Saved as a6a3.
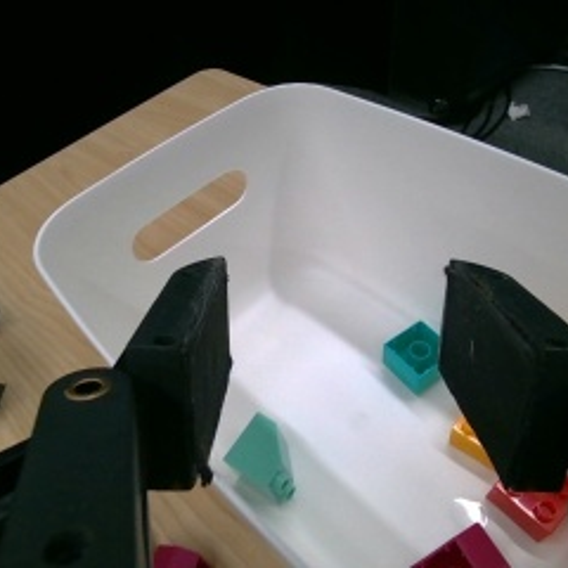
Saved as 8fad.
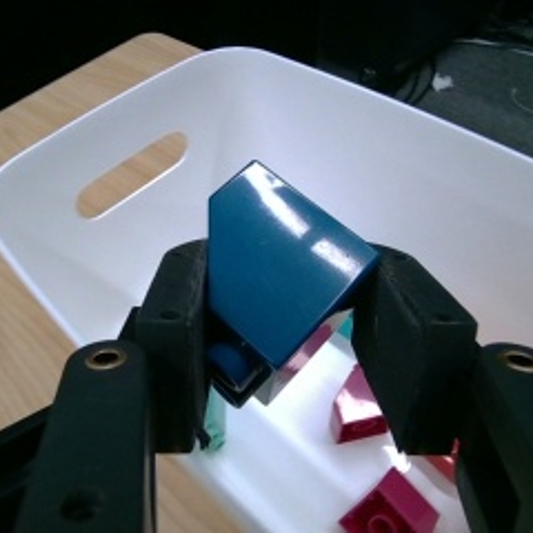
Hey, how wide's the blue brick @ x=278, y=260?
Roughly 3.4 centimeters

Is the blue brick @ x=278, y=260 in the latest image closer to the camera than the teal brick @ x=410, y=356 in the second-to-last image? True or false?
True

